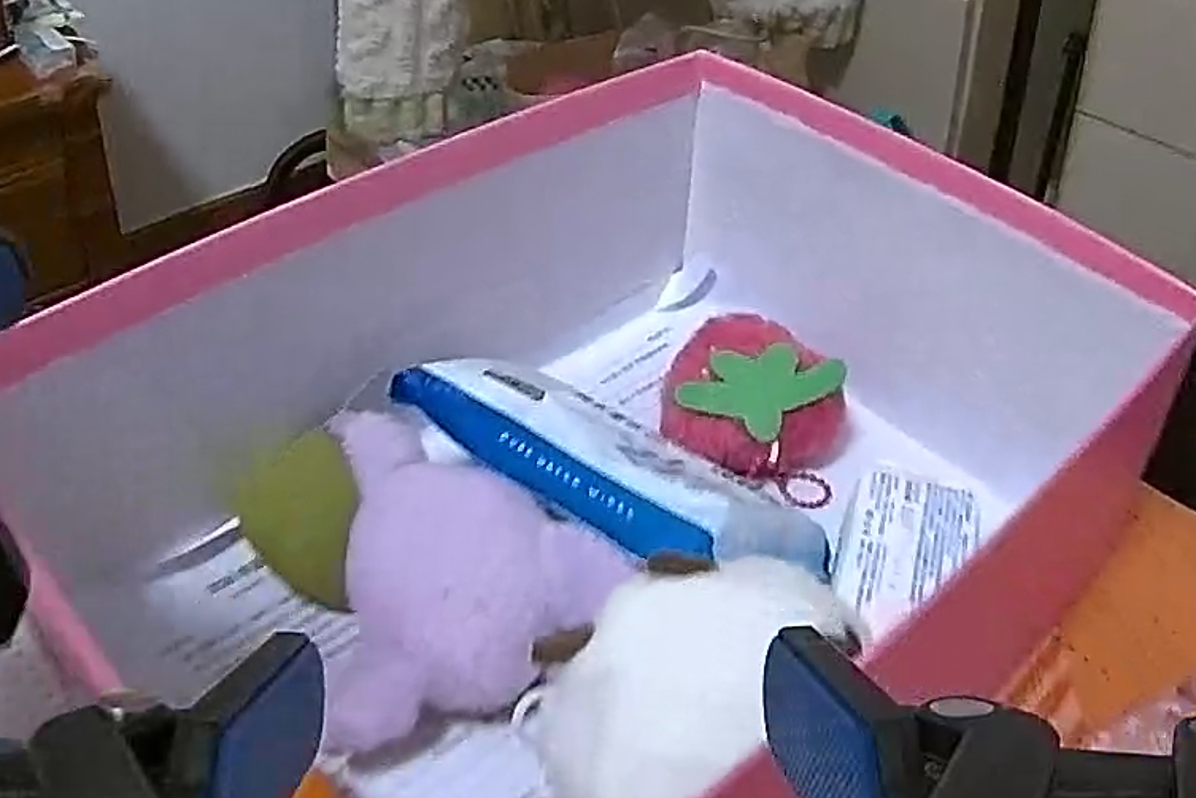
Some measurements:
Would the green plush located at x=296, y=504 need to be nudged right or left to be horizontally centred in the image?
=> right
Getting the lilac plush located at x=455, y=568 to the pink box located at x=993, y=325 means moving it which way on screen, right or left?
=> right
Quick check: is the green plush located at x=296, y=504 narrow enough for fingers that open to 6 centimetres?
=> Yes.
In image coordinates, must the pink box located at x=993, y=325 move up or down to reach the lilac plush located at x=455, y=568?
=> down
